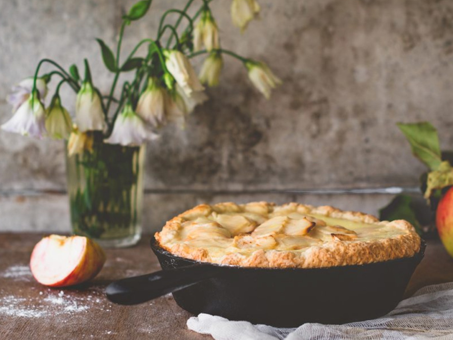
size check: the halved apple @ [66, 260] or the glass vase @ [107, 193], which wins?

The glass vase

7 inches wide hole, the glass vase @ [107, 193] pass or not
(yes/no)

Yes

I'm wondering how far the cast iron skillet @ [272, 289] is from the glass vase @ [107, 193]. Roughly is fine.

Approx. 12 inches

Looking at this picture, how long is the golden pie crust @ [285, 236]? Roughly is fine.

Approx. 8 inches

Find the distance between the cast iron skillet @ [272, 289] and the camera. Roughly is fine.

Approx. 23 inches

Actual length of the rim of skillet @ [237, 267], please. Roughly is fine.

Approx. 8 inches

